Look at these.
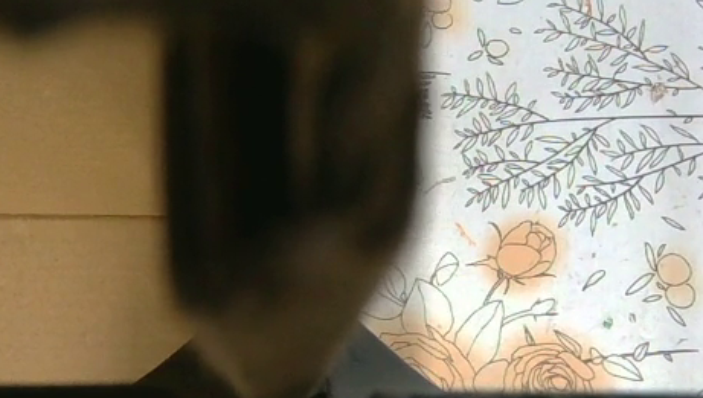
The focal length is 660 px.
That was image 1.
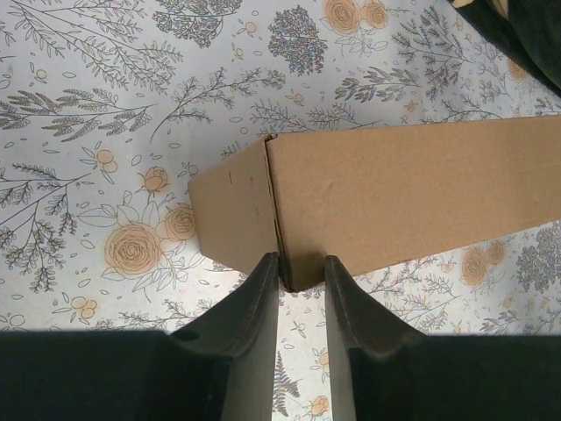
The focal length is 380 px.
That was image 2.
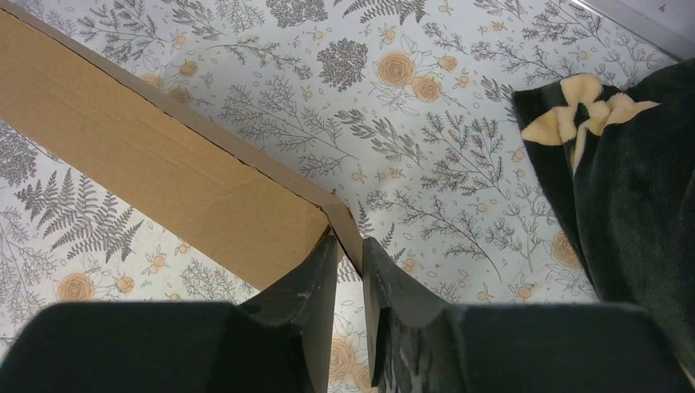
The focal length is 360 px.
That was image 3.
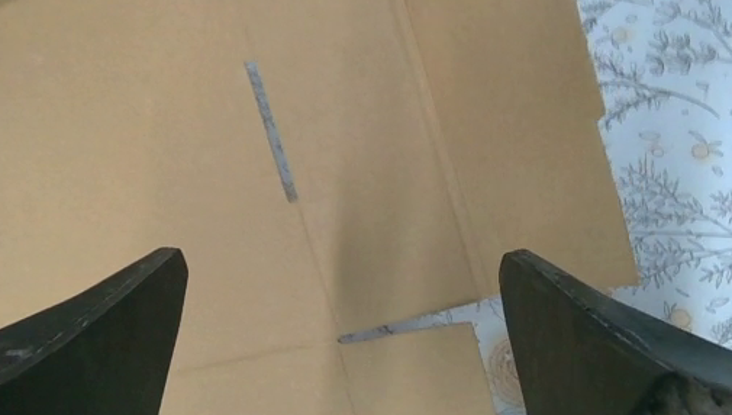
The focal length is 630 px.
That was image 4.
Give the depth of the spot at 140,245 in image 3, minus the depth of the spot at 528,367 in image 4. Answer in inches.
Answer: 10.0 in.
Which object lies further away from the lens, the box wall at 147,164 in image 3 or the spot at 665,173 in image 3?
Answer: The spot at 665,173 in image 3.
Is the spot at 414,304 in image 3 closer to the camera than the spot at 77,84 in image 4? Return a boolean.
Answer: True
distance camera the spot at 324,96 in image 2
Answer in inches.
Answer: 14.0 in.
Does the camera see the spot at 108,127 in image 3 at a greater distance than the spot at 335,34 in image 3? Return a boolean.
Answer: False
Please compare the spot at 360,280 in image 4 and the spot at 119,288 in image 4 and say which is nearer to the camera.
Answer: The spot at 119,288 in image 4.
